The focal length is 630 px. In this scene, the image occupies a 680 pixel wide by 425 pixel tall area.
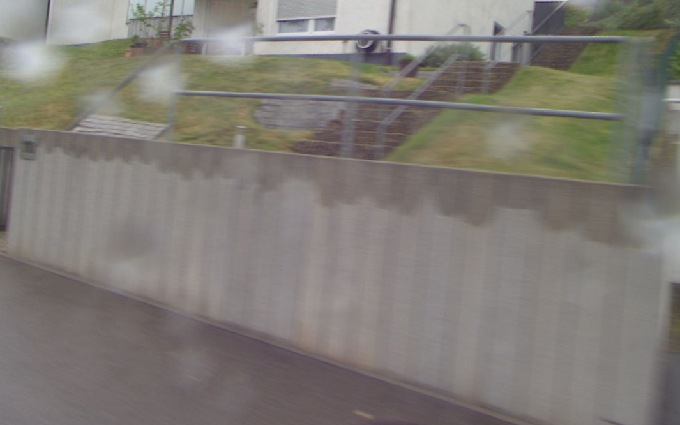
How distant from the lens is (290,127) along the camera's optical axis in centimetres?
881

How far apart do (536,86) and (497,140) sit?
12.0 ft

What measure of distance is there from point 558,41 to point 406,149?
2734mm

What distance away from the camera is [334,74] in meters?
10.5

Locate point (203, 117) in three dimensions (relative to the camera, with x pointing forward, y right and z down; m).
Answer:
(8.48, -1.87, -1.26)

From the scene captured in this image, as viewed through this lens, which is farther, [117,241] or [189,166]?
[117,241]

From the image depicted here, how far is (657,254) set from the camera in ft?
12.0

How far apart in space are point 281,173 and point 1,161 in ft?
16.0

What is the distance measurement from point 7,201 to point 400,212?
5947 mm

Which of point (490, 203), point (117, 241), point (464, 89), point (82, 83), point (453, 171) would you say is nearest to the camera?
point (490, 203)

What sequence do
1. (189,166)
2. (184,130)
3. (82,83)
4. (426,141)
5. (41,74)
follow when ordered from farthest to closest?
1. (41,74)
2. (82,83)
3. (184,130)
4. (426,141)
5. (189,166)

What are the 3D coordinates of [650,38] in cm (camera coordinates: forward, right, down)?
(380, 187, -101)

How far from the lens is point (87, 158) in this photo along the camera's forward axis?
6.10m

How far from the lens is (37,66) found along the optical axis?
15323 millimetres

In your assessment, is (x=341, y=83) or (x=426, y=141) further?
(x=341, y=83)

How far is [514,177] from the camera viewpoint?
4.68 m

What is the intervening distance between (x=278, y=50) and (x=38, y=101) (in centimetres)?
692

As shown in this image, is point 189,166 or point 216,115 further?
point 216,115

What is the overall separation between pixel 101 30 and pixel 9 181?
24.8 m

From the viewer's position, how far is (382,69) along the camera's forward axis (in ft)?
39.6

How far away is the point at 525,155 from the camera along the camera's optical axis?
5.83m

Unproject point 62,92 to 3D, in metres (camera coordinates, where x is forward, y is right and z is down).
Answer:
(10.31, -4.65, -1.94)

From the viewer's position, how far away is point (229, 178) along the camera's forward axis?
5.16m
